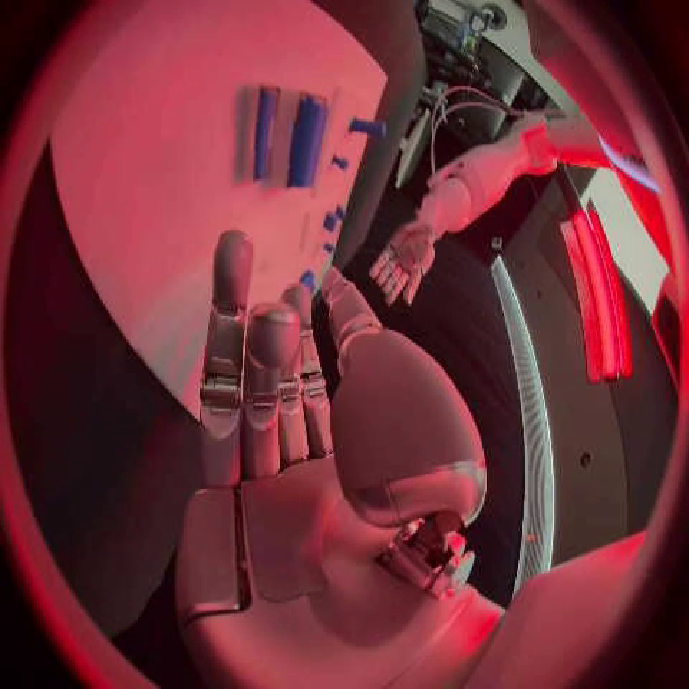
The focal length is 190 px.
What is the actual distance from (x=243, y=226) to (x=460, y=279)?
6.263ft

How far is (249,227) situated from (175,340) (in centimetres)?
9.9

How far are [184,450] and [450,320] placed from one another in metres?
1.615

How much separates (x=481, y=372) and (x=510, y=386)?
1.177 ft

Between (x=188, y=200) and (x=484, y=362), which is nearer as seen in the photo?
(x=188, y=200)

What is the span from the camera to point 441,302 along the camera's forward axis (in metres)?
1.420

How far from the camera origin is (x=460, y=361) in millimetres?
1257

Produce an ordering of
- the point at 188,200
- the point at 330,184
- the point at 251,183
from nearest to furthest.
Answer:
the point at 188,200, the point at 251,183, the point at 330,184

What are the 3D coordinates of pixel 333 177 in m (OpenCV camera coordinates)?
(-0.010, -0.191, 0.239)

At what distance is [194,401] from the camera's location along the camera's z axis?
0.172 metres

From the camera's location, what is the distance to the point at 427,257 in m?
0.350

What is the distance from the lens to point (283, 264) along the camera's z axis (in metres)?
0.241

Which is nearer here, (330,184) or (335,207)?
(330,184)

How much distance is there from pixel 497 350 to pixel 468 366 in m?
0.483

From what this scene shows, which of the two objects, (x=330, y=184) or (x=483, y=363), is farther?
(x=483, y=363)

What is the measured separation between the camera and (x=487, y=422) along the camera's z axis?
1070 millimetres

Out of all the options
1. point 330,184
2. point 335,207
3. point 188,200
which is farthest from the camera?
point 335,207

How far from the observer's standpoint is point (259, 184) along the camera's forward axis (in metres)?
0.131

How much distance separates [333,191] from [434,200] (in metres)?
0.216

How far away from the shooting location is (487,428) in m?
1.052

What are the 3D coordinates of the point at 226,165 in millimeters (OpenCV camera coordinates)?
(-76, -94, 94)

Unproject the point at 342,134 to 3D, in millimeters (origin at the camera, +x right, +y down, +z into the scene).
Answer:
(2, -215, 192)

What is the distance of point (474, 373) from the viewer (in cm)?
123.6
